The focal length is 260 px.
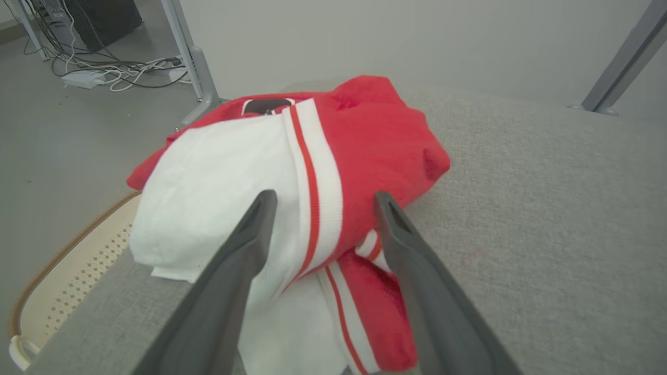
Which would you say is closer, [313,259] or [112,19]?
[313,259]

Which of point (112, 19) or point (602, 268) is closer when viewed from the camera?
point (602, 268)

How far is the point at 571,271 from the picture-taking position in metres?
0.138

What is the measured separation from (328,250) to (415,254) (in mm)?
44

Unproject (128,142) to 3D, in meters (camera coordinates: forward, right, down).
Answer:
(0.885, -0.722, -0.122)

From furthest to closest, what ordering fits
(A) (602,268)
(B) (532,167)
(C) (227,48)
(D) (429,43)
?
(C) (227,48), (D) (429,43), (B) (532,167), (A) (602,268)

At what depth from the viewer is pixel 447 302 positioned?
2.36 inches

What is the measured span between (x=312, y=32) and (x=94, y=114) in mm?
1018

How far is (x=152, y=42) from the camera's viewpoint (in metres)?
1.415

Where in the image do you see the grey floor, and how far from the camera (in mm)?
[62, 140], 910 mm

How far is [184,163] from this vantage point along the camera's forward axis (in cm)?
13.1

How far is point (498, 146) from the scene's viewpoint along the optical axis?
219 millimetres

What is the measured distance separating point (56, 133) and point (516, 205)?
1450 millimetres

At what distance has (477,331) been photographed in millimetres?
54

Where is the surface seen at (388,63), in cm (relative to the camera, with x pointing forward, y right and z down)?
(59.8, 13.1, -26.7)

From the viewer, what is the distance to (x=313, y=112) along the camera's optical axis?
0.141m

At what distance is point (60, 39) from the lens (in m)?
1.310

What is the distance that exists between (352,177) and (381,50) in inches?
22.11
